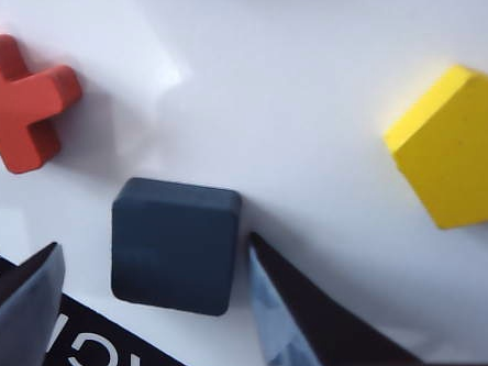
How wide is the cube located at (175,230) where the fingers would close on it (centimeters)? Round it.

3 cm

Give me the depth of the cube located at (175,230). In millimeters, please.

118 mm

